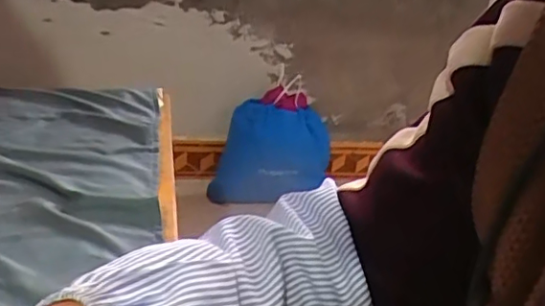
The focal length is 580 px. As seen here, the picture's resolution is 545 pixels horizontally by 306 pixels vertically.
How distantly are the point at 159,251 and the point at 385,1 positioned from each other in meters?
1.486

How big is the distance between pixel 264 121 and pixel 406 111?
1.845 ft

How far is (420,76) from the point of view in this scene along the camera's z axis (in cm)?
185.2

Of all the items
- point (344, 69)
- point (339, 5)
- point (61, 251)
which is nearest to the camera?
point (61, 251)

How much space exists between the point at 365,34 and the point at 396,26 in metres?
0.102

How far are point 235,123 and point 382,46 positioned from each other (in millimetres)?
510

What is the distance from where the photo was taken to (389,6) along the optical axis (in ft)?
5.484

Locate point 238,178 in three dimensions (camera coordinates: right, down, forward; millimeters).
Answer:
(-99, 74, 1666)

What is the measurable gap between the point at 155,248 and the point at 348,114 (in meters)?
1.600

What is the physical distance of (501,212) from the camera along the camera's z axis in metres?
0.248

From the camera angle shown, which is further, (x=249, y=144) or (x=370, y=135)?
(x=370, y=135)

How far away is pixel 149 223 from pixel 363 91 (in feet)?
4.369

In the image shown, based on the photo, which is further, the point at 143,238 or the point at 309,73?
the point at 309,73

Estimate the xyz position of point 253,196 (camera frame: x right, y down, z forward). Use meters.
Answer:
(-0.057, 0.129, 1.736)

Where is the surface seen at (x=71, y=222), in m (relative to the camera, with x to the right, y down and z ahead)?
(-0.204, 0.070, 0.587)

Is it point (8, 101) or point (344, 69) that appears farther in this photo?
point (344, 69)

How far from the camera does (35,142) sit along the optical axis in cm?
80.4

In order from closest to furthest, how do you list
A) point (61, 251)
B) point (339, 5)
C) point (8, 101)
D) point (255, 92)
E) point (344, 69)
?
point (61, 251) < point (8, 101) < point (339, 5) < point (344, 69) < point (255, 92)

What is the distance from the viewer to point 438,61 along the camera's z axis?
182.9 cm

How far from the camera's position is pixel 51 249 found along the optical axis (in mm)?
544

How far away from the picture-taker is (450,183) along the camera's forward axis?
285 mm

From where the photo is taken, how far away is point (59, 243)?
554mm

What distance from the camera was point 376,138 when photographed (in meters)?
1.935
